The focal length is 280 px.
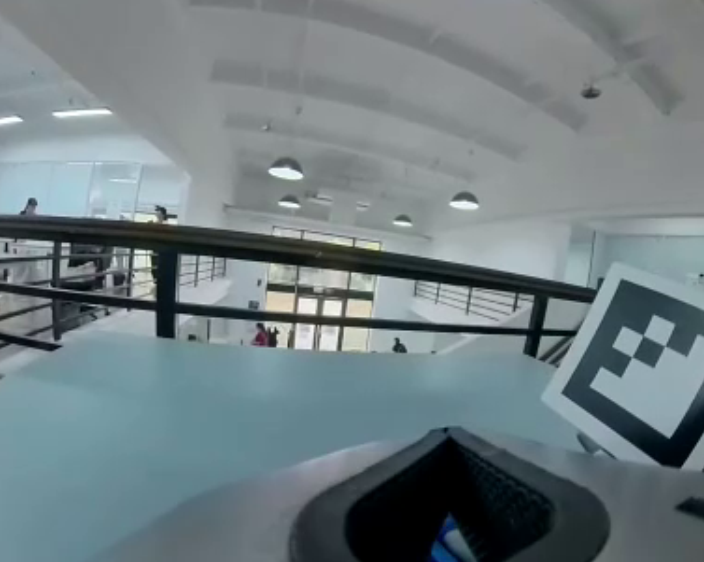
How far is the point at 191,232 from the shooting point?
751mm

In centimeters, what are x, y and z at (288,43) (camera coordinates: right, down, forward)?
(-89.4, -309.5, 309.0)

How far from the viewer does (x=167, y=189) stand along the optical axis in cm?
461.9

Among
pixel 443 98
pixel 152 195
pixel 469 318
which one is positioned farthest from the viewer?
pixel 469 318

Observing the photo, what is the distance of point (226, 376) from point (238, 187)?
7.05 metres

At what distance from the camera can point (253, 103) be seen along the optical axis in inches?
170.62

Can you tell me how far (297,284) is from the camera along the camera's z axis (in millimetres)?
6916

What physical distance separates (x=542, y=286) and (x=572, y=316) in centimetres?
261.6

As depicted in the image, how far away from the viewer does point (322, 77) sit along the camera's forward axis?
3714 mm

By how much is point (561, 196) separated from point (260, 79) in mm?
5169

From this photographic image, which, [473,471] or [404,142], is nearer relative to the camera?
[473,471]

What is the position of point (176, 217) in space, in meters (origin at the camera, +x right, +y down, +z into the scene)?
(-3.218, -1.174, 4.775)

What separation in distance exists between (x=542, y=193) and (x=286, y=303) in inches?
239.45

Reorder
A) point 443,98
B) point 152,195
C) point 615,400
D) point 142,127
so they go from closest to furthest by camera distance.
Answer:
point 615,400, point 142,127, point 443,98, point 152,195

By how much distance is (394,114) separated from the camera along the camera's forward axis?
4.22m

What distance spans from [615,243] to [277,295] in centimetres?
741.0

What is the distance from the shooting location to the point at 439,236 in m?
6.83

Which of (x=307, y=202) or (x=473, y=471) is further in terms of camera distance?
(x=307, y=202)

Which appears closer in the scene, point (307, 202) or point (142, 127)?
point (142, 127)

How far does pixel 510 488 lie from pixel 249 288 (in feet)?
24.31

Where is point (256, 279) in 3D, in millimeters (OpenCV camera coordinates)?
(-2402, -58, 7013)

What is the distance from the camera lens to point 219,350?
0.58 metres

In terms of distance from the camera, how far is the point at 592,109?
9.418ft
